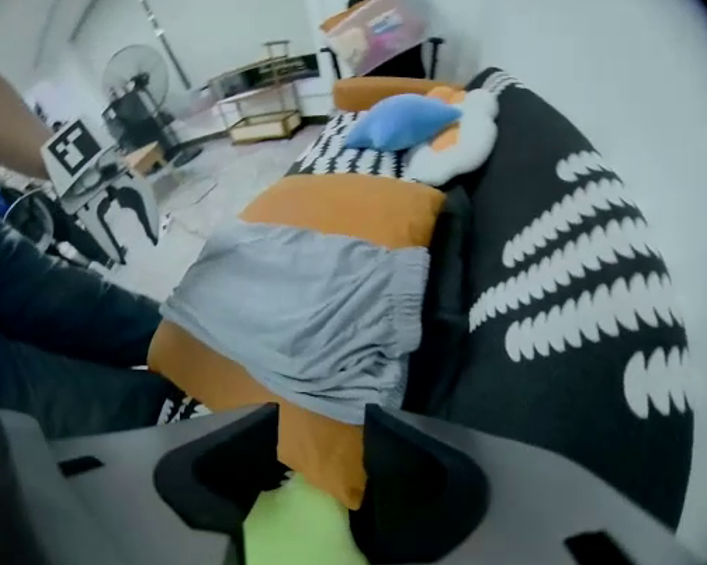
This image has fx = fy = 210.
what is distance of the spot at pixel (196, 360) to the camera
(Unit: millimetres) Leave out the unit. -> 220
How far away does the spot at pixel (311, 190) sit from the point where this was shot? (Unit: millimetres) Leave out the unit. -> 389
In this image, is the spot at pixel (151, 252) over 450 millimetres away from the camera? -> yep
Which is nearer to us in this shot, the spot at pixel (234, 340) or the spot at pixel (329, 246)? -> spot at pixel (234, 340)
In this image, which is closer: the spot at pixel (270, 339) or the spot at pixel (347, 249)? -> spot at pixel (270, 339)
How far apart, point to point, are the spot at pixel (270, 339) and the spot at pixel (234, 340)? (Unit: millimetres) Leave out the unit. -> 48
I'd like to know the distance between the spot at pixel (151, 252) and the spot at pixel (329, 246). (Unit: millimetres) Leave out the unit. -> 1516
